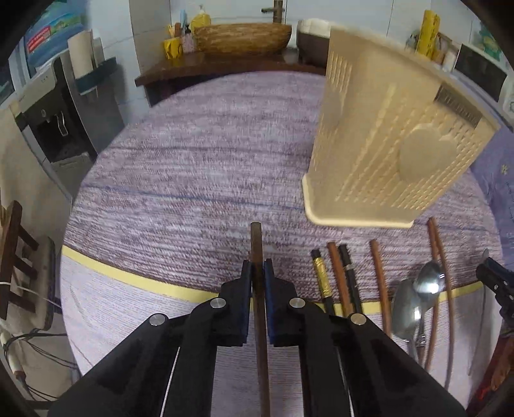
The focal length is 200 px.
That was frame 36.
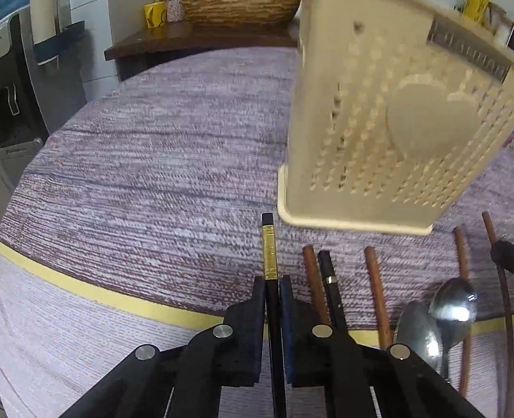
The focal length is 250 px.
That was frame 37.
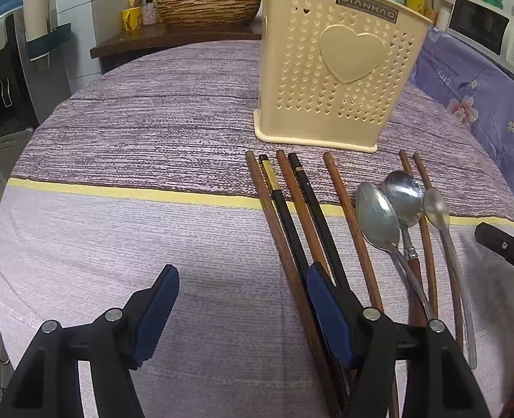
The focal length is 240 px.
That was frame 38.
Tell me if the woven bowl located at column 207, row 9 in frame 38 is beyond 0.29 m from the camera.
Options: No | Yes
Yes
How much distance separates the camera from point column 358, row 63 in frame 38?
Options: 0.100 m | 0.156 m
0.156 m
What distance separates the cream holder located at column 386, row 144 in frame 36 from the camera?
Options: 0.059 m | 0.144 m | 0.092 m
0.092 m
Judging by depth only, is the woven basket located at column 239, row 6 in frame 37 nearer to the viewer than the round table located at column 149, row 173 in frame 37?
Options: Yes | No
No
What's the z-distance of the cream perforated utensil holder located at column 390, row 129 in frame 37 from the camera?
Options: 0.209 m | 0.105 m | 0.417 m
0.105 m
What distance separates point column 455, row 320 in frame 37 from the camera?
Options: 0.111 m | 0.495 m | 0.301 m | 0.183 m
0.111 m
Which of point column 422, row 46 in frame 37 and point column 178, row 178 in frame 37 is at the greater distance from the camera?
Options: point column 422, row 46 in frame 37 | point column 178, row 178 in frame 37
point column 178, row 178 in frame 37
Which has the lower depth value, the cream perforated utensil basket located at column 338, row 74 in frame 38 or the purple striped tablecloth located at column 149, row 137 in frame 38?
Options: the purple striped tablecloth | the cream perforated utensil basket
the cream perforated utensil basket
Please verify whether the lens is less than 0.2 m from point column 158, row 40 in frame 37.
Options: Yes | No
No
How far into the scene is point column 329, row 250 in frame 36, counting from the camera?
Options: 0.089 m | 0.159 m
0.159 m
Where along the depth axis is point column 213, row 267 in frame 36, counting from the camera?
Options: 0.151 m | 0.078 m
0.151 m
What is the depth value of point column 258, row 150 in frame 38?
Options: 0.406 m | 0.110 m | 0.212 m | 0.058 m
0.212 m
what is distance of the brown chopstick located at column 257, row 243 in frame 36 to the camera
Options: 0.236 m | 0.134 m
0.134 m
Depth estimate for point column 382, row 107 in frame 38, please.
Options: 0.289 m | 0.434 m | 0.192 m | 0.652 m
0.192 m
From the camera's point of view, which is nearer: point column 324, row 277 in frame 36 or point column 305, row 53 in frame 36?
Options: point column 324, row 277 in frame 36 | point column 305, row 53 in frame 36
point column 324, row 277 in frame 36
